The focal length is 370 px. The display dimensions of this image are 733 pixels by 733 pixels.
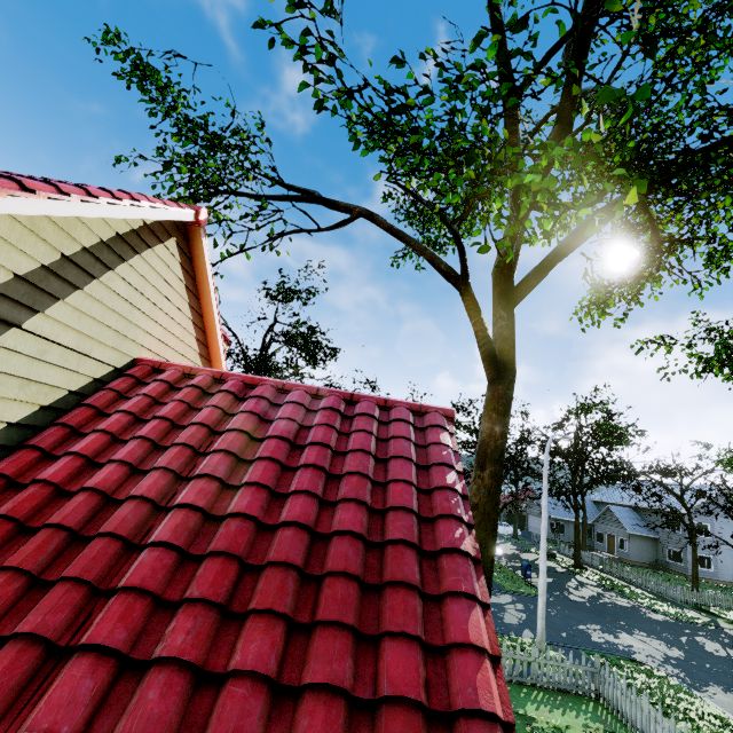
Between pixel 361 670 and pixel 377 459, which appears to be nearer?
pixel 361 670

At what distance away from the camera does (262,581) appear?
3223mm

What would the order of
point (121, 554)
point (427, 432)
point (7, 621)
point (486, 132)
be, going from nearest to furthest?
point (7, 621)
point (121, 554)
point (427, 432)
point (486, 132)

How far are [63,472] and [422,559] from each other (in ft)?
12.7

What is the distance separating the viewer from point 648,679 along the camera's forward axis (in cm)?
1322

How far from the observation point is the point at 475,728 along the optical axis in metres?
2.53

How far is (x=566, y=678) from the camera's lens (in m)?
11.5

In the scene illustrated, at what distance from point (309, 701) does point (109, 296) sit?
5393 mm

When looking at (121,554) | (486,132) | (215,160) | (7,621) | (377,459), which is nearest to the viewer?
(7,621)

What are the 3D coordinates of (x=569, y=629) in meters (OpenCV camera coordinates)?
(9.59, 12.39, 17.28)

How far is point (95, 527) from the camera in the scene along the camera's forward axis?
3494 mm

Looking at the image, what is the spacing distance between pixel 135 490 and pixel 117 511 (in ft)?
0.81

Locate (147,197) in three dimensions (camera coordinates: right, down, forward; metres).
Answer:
(-3.28, -2.52, 5.47)

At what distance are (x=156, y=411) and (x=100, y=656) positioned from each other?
3035mm

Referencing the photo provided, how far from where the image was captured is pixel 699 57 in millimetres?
9391

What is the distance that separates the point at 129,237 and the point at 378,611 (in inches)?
232

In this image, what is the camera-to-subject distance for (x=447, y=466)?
15.8ft

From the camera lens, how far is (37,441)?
418cm

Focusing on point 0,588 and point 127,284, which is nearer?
point 0,588

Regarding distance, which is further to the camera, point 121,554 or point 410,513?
point 410,513

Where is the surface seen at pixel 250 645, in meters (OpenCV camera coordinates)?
(-0.88, 2.11, 2.77)

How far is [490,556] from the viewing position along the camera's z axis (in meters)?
10.4

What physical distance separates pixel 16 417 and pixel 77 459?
0.86 m
